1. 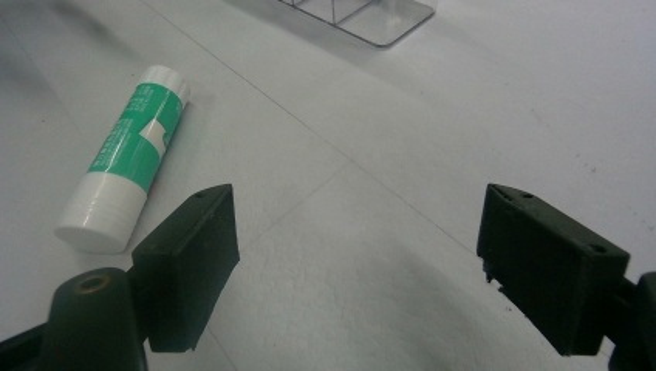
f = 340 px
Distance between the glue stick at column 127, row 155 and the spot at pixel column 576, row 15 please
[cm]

27.4

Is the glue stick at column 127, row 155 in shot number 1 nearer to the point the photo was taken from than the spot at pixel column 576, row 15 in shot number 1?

Yes

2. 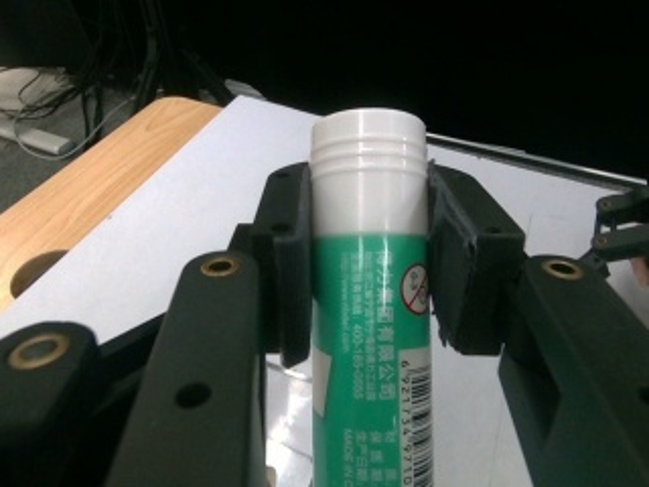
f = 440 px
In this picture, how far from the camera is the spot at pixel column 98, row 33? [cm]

141.5

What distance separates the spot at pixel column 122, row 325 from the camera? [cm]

27.2

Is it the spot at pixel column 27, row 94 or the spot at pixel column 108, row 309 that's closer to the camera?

spot at pixel column 108, row 309

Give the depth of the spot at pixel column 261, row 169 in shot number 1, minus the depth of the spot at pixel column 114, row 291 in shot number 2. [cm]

-12.4

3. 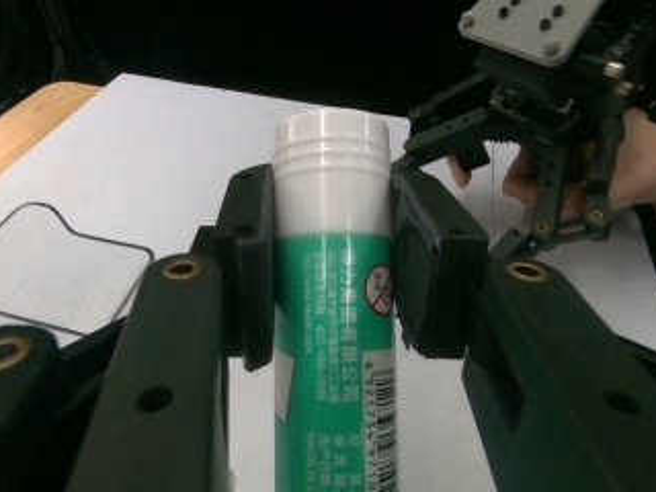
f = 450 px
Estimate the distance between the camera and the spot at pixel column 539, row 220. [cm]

22.5

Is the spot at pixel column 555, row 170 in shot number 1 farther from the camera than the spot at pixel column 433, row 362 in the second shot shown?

No

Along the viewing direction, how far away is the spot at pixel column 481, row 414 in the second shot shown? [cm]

23.8

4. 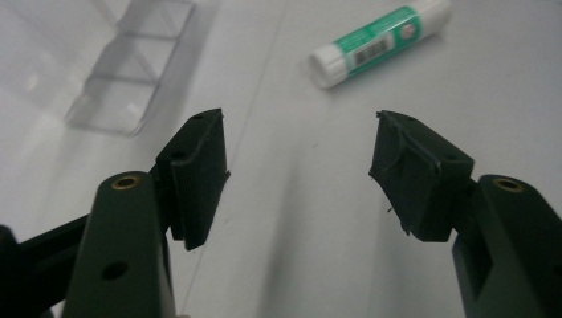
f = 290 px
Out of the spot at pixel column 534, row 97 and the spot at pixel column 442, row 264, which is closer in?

spot at pixel column 442, row 264

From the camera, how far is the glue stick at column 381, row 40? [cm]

17.8

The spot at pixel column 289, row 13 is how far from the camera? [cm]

22.4

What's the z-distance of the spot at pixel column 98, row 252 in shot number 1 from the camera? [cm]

14.6

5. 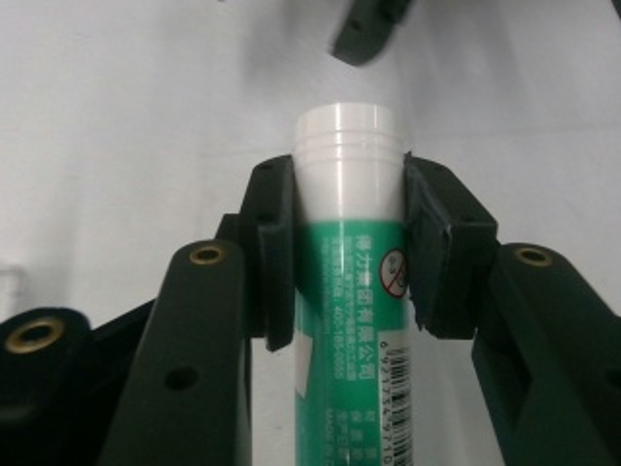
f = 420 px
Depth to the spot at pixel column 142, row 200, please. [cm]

18.5

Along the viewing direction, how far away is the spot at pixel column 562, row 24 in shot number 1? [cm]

21.2

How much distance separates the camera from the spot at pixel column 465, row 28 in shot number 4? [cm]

20.6

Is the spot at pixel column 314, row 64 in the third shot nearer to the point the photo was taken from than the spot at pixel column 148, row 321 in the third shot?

No

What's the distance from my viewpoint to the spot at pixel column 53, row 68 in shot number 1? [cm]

22.8

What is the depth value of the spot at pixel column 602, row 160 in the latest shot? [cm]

17.4

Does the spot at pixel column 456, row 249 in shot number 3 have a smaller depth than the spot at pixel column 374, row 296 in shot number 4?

Yes

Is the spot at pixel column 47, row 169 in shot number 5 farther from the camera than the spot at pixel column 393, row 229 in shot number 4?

Yes

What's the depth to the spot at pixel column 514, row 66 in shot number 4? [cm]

19.1

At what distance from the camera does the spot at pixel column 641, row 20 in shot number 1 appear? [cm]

20.6

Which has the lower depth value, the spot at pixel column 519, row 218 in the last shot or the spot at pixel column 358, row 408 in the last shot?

spot at pixel column 358, row 408 in the last shot

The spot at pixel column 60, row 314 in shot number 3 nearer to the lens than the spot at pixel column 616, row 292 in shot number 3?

Yes

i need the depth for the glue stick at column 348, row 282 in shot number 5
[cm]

7.6

